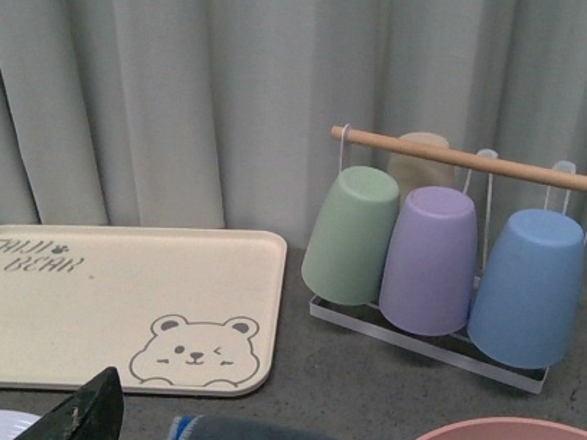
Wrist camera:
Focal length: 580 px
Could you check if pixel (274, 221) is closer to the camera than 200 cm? yes
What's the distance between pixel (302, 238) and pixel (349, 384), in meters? 0.245 m
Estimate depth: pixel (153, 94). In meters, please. 0.609 m
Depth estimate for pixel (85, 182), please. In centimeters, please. 68.4 cm
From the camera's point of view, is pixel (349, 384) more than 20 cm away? yes
